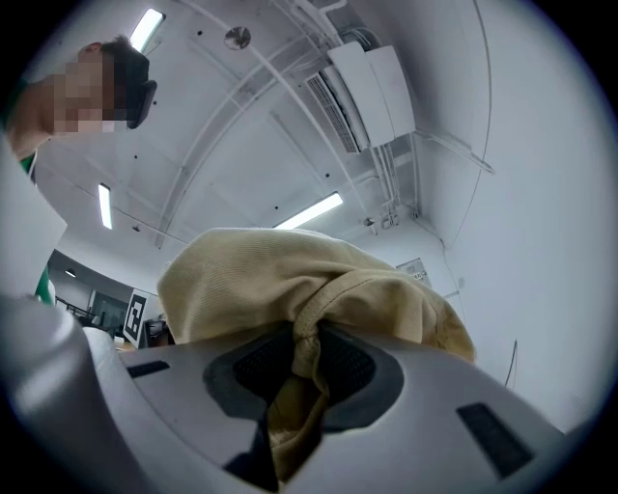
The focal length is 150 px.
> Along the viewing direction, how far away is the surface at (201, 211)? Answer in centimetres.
243.2 cm
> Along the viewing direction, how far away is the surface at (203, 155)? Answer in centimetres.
152.2 cm
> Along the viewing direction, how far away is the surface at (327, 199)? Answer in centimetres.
176.6 cm
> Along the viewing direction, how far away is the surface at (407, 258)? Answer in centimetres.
232.7 cm
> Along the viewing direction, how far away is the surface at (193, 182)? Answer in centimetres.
184.5 cm
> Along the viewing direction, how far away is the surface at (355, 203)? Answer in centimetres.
245.2 cm
